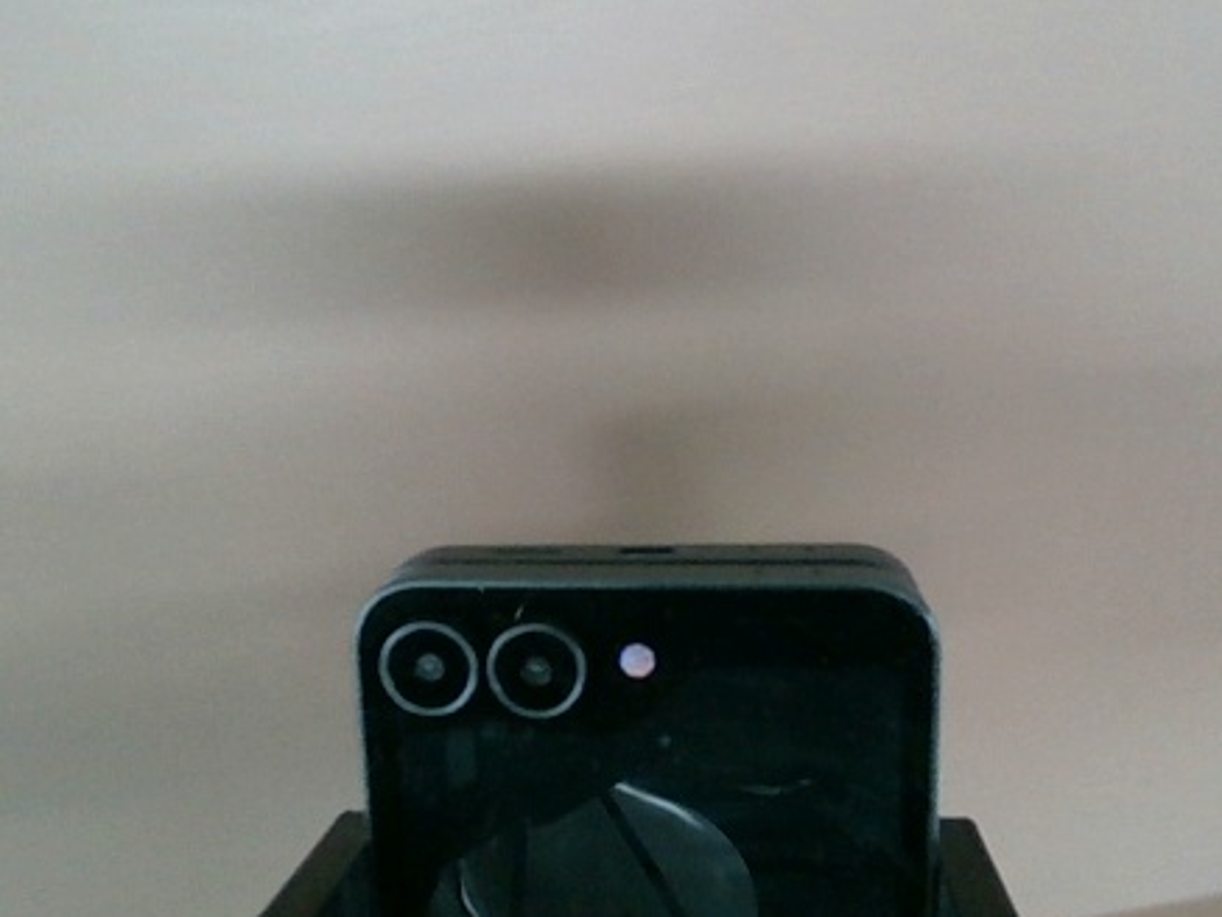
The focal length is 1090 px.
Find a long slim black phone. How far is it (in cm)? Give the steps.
Location: (650, 756)
Opposite edges: (373, 824), (935, 824)
Size in pixels = 935 - 373 = 562 px
True size: about 7.1 cm
Depth = focal length * true size / size in pixels = 1090 * 7.1 / 562 = 13.8 cm
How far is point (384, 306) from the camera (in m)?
0.255
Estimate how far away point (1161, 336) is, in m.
0.295
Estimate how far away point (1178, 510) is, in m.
0.315
